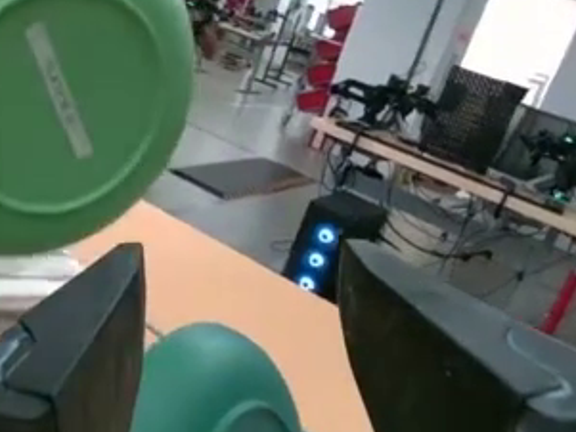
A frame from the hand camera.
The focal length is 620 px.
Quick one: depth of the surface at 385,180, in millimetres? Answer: ~3063 millimetres.
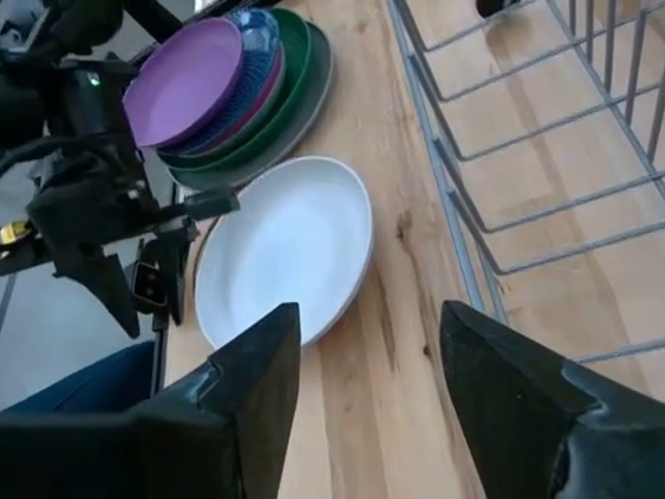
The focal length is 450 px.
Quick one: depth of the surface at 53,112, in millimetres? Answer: ~324 millimetres.
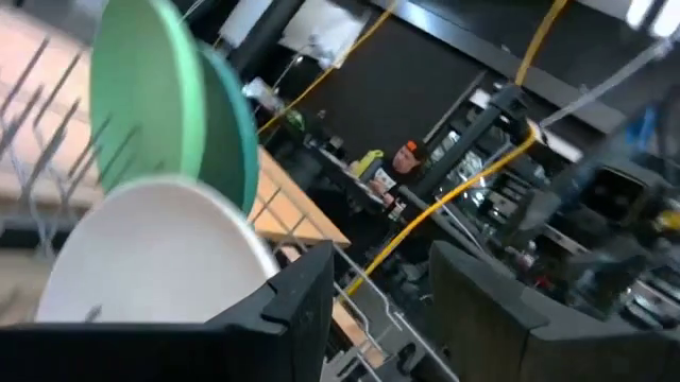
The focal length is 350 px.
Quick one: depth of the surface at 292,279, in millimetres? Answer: ~75 millimetres.
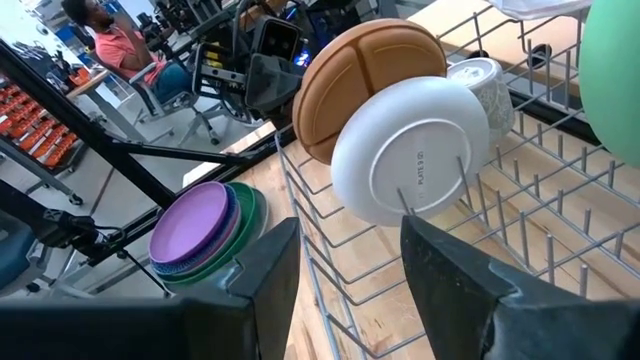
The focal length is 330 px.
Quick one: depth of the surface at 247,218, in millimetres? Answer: ~639 millimetres.
